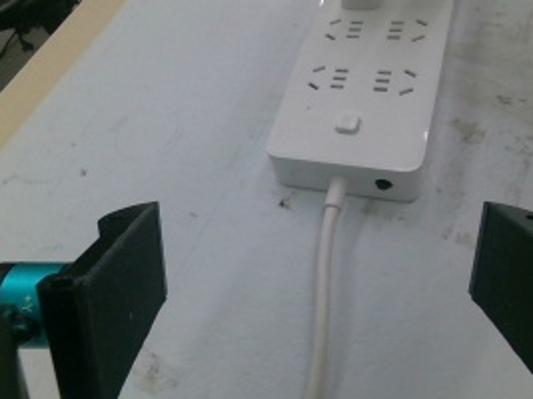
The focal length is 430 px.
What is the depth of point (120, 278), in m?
0.08
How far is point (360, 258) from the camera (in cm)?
23.1
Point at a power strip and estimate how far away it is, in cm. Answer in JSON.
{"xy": [354, 118], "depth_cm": 23.7}
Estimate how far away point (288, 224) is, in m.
0.25
